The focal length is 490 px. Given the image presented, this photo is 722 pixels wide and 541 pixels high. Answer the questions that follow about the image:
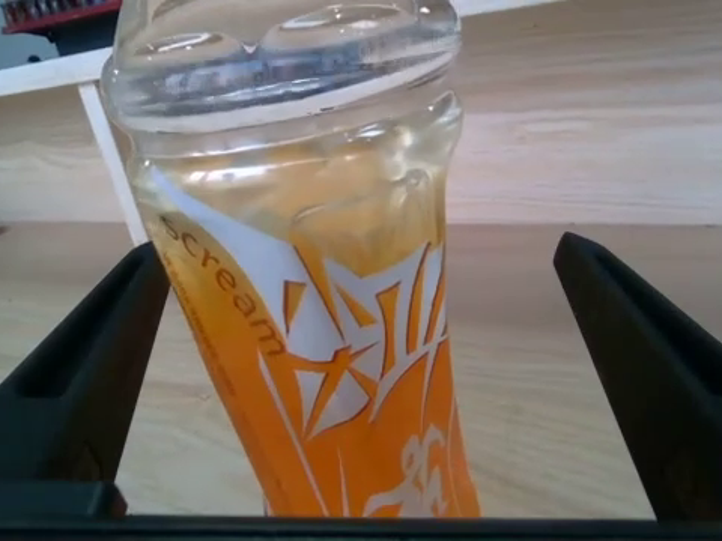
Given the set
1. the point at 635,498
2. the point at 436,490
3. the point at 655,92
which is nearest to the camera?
the point at 436,490

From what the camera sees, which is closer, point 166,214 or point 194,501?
point 166,214

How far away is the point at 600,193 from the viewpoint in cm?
34.0

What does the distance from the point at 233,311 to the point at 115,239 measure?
17.20 inches

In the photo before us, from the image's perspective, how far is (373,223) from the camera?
7.9cm

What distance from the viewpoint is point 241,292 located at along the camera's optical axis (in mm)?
83

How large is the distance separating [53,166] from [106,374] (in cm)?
52.2

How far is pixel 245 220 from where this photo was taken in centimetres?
7.4

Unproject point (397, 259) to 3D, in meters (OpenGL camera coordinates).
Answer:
(0.006, 0.002, -0.086)

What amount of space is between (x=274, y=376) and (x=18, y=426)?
0.041 metres

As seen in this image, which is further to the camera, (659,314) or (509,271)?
(509,271)

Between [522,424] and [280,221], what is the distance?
165mm

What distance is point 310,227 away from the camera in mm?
75

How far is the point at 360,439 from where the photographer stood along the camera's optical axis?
10.0 cm

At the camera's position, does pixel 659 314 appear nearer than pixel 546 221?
Yes

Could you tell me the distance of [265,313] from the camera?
8.4cm

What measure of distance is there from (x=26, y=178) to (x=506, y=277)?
522 millimetres

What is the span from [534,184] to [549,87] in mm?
65

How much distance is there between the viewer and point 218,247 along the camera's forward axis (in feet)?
0.256

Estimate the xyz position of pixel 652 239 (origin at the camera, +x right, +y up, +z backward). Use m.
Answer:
(0.183, 0.019, -0.319)

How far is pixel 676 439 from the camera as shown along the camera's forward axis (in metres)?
0.083

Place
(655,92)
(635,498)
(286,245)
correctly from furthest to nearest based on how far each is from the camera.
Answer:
(655,92)
(635,498)
(286,245)

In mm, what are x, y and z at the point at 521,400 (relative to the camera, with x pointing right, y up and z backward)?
(68, -56, -213)
